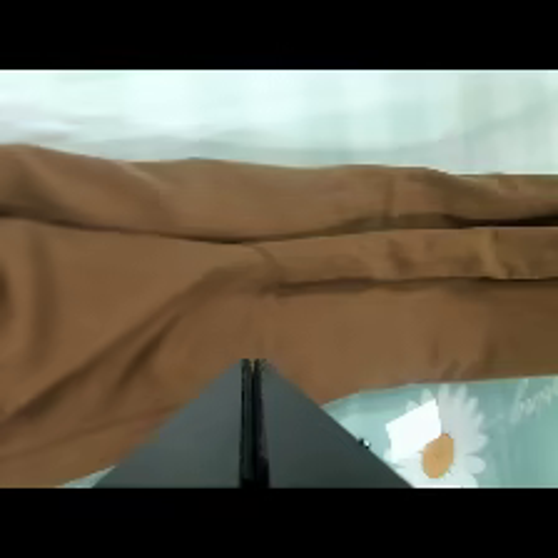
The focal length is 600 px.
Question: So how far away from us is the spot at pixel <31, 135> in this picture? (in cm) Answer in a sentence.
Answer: From the lens, the spot at pixel <31, 135> is about 31.0 cm away.

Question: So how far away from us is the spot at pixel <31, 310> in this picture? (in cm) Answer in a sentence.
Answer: From the lens, the spot at pixel <31, 310> is about 30.8 cm away.

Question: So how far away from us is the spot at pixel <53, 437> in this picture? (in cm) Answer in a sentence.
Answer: From the lens, the spot at pixel <53, 437> is about 32.4 cm away.

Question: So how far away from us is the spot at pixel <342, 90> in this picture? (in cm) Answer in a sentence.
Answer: From the lens, the spot at pixel <342, 90> is about 41.4 cm away.

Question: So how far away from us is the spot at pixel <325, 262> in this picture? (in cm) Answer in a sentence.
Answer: From the lens, the spot at pixel <325, 262> is about 39.0 cm away.

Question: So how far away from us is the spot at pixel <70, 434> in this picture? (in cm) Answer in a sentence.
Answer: From the lens, the spot at pixel <70, 434> is about 32.9 cm away.

